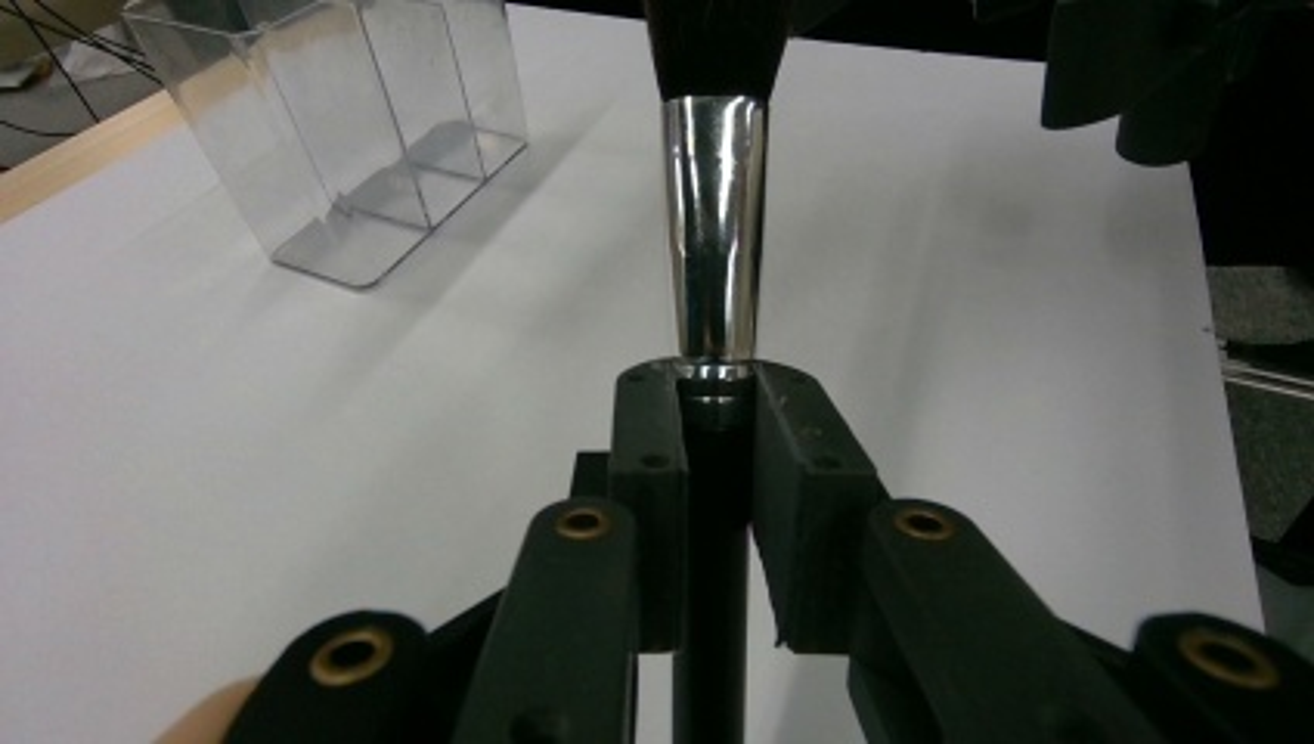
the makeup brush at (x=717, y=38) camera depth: 8.1 centimeters
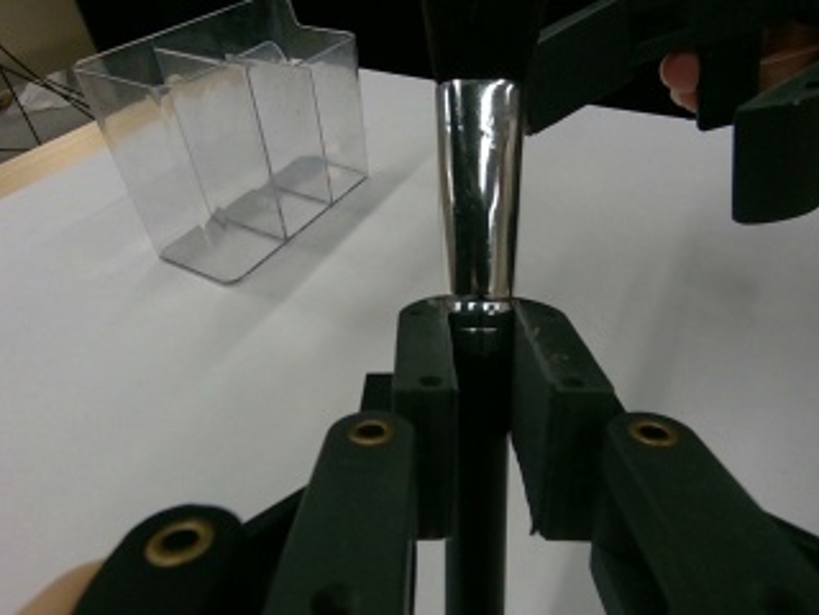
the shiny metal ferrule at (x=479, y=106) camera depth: 8.1 centimeters
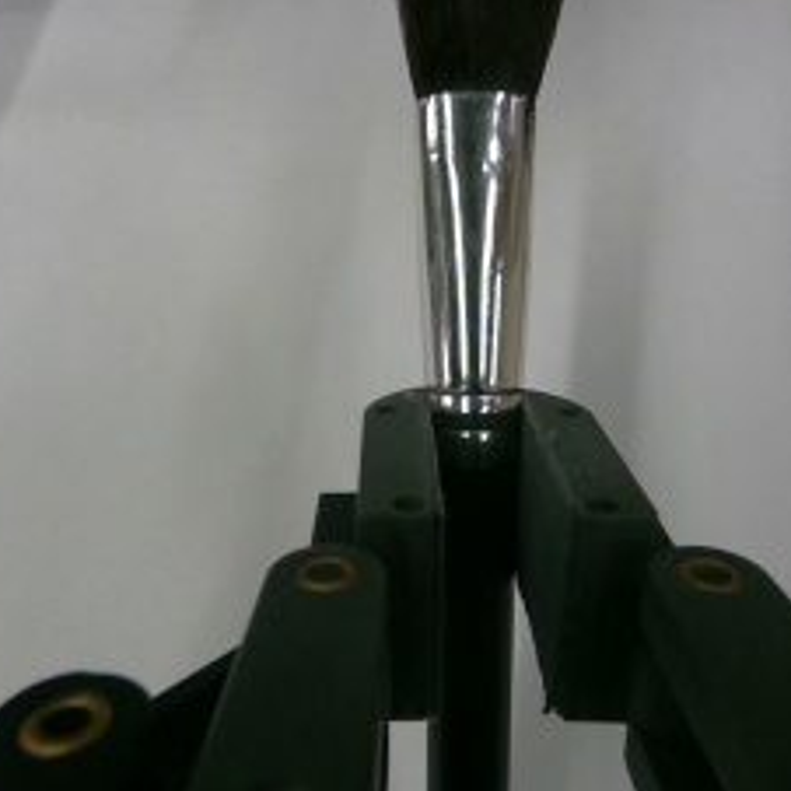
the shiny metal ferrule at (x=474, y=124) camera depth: 8.2 centimeters
